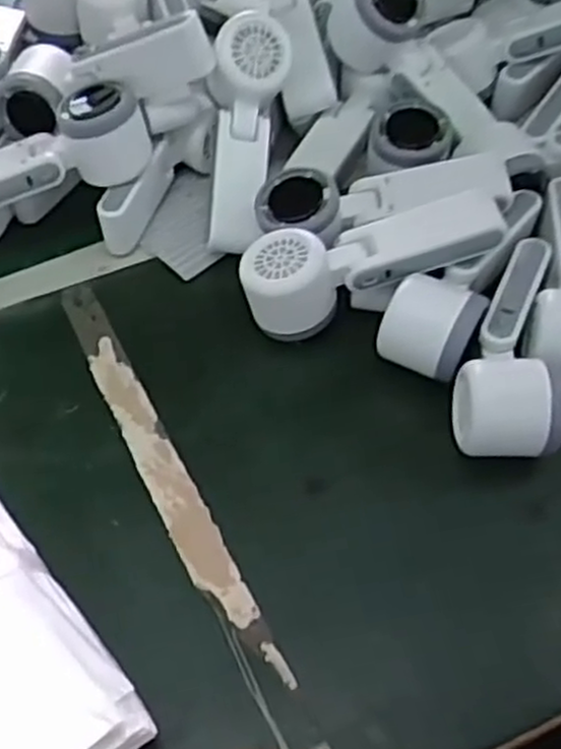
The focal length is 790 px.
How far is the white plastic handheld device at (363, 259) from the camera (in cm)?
52.5
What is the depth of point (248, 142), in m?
0.55
